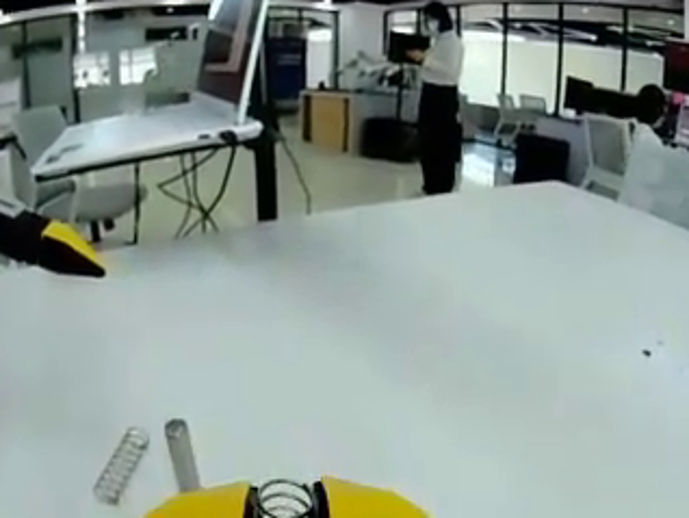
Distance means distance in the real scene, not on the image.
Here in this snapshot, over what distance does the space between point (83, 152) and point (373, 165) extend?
438.1cm

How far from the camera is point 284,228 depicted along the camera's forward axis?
0.638m

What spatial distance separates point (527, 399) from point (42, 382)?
1.222 feet

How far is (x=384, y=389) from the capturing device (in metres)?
0.323

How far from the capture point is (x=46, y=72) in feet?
14.195

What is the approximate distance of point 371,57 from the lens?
5281mm

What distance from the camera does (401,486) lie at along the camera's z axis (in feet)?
0.784

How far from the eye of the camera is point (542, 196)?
91.7 centimetres

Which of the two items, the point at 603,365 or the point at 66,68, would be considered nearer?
the point at 603,365

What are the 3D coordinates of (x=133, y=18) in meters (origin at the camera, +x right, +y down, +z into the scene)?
(-2.405, -2.959, 4.559)

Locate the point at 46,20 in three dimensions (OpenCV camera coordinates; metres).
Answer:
(-3.407, -2.967, 4.109)

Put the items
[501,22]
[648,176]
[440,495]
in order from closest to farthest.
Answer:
[440,495] → [648,176] → [501,22]

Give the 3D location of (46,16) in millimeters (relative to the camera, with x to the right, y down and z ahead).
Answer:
(-3394, -3012, 4077)

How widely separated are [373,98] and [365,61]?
1.964 ft

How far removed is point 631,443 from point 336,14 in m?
5.810

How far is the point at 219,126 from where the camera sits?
1.611 feet

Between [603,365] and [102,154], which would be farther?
[102,154]

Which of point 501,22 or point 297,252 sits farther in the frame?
point 501,22

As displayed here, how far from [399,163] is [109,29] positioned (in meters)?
3.769

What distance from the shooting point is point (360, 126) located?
489.1 cm

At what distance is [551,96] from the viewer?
5.007 metres

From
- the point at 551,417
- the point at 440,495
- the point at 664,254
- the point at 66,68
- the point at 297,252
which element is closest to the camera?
the point at 440,495

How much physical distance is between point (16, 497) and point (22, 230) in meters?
0.160
